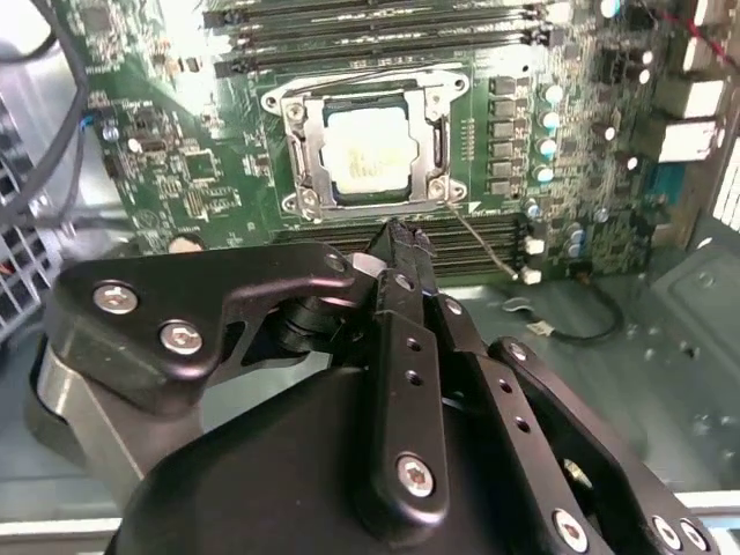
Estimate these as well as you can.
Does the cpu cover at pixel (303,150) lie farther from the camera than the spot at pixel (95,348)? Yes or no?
Yes
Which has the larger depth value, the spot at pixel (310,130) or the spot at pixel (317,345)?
The spot at pixel (310,130)
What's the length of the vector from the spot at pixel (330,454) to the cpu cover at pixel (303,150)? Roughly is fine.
Approx. 195 millimeters
